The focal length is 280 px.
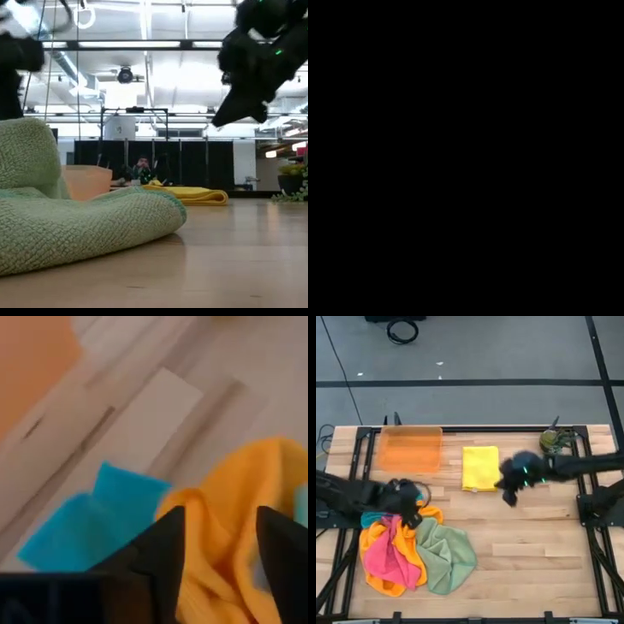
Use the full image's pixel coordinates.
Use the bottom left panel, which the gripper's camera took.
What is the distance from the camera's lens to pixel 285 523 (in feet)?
0.266

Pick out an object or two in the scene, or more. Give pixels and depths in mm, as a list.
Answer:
- orange towel (219, 530): 161 mm

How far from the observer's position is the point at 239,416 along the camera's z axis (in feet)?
0.692

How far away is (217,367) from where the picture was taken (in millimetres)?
222

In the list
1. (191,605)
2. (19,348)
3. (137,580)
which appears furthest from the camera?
(19,348)

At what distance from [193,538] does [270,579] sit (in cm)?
7.2

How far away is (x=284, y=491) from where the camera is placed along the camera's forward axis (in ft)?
0.535

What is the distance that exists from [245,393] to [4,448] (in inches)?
7.52

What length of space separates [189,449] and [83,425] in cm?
8.4

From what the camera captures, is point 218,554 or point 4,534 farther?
point 4,534

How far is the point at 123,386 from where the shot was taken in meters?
0.229

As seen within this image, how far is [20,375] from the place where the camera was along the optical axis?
0.707 ft

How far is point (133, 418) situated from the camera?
0.222m

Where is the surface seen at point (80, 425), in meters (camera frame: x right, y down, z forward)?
(-0.055, -0.035, 0.226)

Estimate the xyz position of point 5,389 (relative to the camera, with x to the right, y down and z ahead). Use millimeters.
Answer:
(-102, -57, 214)

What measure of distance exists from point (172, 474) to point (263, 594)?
0.104 metres

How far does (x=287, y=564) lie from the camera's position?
72mm

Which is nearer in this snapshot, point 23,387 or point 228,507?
point 228,507
